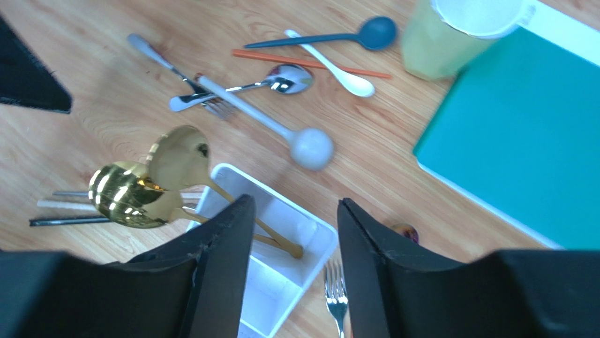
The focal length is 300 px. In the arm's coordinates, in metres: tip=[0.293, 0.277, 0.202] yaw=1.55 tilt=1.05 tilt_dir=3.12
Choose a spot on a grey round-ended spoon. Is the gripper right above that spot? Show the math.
Grey round-ended spoon: at (282, 126)
Going straight down, the gripper lands at: (296, 207)
Gap right in the picture ≈ -0.017 m
Gap up in the picture ≈ 0.094 m
Picture right, in the arm's axes = (cos(yaw), sin(yaw)) = (cos(1.55), sin(1.55)) = (0.021, 1.000)
Picture up, in the arm's axes = (-sin(yaw), cos(yaw)) = (-1.000, 0.021)
Move = gap right × picture right + gap up × picture up = -0.017 × (0.021, 1.000) + 0.094 × (-1.000, 0.021) = (-0.094, -0.015) m
New position = tip + move = (0.293, 0.277) + (-0.094, -0.015) = (0.199, 0.262) m
Length of the move = √((-0.094)² + (-0.015)²) = 0.095 m
Lined up (within 0.02 m)? 0.095 ≥ 0.02, so no
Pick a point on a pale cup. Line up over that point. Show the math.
Pale cup: at (451, 28)
Going straight down, the gripper lands at: (296, 207)
Gap right in the picture ≈ 0.125 m
Gap up in the picture ≈ 0.142 m
Picture right, in the arm's axes = (cos(yaw), sin(yaw)) = (cos(1.55), sin(1.55)) = (0.021, 1.000)
Picture up, in the arm's axes = (-sin(yaw), cos(yaw)) = (-1.000, 0.021)
Move = gap right × picture right + gap up × picture up = 0.125 × (0.021, 1.000) + 0.142 × (-1.000, 0.021) = (-0.139, 0.128) m
New position = tip + move = (0.293, 0.277) + (-0.139, 0.128) = (0.154, 0.405) m
Length of the move = √((-0.139)² + 0.128²) = 0.189 m
Lined up to begin with (within 0.02 m)? 0.189 ≥ 0.02, so no
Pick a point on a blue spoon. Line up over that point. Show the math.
Blue spoon: at (366, 33)
Going straight down, the gripper lands at: (296, 207)
Gap right in the picture ≈ 0.081 m
Gap up in the picture ≈ 0.203 m
Picture right, in the arm's axes = (cos(yaw), sin(yaw)) = (cos(1.55), sin(1.55)) = (0.021, 1.000)
Picture up, in the arm's axes = (-sin(yaw), cos(yaw)) = (-1.000, 0.021)
Move = gap right × picture right + gap up × picture up = 0.081 × (0.021, 1.000) + 0.203 × (-1.000, 0.021) = (-0.201, 0.085) m
New position = tip + move = (0.293, 0.277) + (-0.201, 0.085) = (0.092, 0.362) m
Length of the move = √((-0.201)² + 0.085²) = 0.218 m
Lined up to begin with (within 0.02 m)? 0.218 ≥ 0.02, so no
